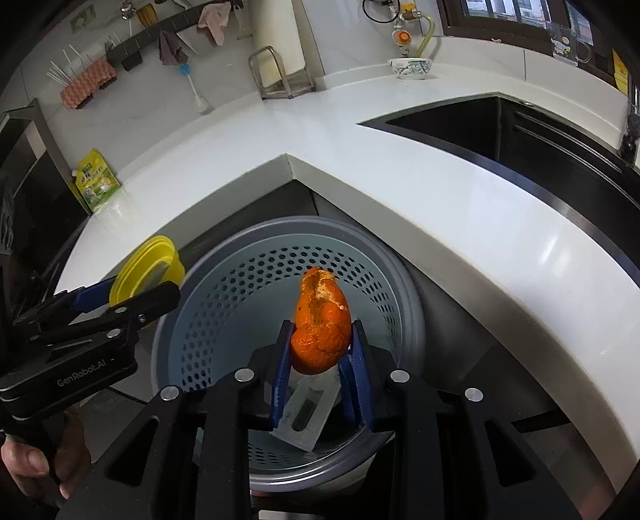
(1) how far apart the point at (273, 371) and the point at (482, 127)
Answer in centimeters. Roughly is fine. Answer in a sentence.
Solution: A straight line from the point at (273, 371) to the point at (482, 127) would be 51 cm long.
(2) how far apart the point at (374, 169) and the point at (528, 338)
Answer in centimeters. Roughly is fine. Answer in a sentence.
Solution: A straight line from the point at (374, 169) to the point at (528, 338) would be 16 cm long.
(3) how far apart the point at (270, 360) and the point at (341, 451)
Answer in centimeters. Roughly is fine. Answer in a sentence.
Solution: A straight line from the point at (270, 360) to the point at (341, 451) would be 10 cm long.
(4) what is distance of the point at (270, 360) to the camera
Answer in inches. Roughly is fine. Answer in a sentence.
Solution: The z-distance from the camera to the point at (270, 360) is 3 in.
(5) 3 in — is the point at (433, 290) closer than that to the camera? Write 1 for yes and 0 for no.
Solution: 0
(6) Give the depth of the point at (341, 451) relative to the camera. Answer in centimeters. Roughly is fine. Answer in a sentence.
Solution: The z-distance from the camera to the point at (341, 451) is 13 cm.
